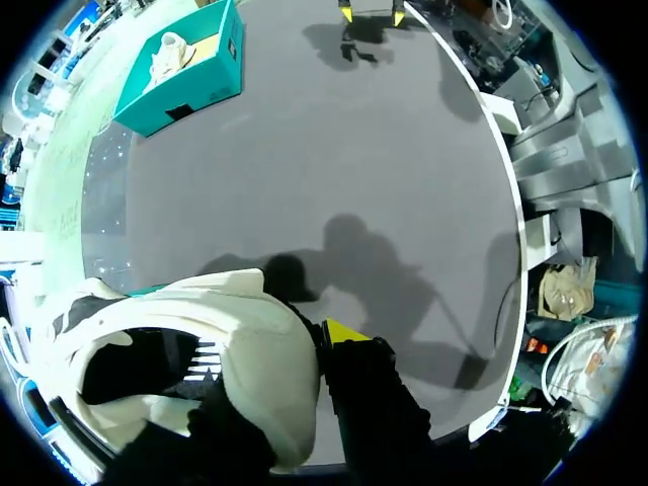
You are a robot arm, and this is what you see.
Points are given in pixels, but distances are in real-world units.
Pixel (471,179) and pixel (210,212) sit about 54.9 cm from each other.
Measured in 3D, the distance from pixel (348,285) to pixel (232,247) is 22.4 cm.
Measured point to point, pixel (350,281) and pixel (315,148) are 25.3 cm apart.
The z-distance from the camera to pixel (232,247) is 37.9 cm.
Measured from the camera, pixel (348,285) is 37.2 cm away.
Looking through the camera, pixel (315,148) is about 37.4 cm away.
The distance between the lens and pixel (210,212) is 38.0 cm.
